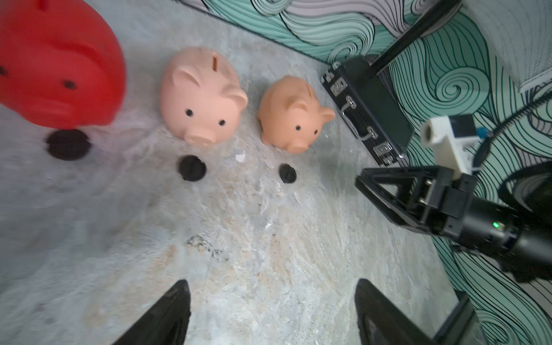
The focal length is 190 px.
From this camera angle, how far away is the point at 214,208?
0.271m

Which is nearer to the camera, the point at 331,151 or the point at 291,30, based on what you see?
the point at 331,151

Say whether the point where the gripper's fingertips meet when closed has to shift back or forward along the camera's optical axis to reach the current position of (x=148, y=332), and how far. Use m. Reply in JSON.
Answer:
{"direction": "back", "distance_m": 0.032}

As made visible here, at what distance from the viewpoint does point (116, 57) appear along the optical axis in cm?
18.8

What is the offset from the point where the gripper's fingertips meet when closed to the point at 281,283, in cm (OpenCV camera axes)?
(1.4, 9.6, 18.7)

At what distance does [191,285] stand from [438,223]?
28.6 centimetres

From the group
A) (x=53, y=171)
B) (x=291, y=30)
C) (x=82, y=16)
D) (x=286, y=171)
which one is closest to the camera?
(x=82, y=16)

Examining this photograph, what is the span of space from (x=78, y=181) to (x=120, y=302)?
127mm

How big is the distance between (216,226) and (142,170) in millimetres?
115

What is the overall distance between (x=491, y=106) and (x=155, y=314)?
0.796m

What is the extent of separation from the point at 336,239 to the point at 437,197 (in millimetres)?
192

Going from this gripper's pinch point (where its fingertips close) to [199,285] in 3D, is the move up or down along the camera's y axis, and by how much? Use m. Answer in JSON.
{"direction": "down", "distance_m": 0.071}

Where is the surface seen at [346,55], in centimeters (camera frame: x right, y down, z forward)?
(25.5, -38.6, 65.6)

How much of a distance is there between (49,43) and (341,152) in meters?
0.481

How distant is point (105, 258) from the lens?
197 mm

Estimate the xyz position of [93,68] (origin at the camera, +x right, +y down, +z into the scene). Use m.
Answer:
(-0.154, -0.087, 0.166)

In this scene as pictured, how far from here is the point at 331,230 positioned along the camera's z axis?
0.372 m

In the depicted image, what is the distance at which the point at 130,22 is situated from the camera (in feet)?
1.007

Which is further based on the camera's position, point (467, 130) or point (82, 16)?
point (467, 130)

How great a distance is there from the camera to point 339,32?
0.576 m

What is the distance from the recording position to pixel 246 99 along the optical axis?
0.756 ft

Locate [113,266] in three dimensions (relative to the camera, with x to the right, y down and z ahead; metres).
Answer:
(-0.162, 0.086, 0.198)

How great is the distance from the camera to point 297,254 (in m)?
0.314

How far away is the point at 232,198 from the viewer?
0.290 meters

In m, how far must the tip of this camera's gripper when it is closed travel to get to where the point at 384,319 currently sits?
0.048

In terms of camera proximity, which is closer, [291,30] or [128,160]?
[128,160]

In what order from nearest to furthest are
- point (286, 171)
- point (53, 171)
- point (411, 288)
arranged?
point (53, 171)
point (286, 171)
point (411, 288)
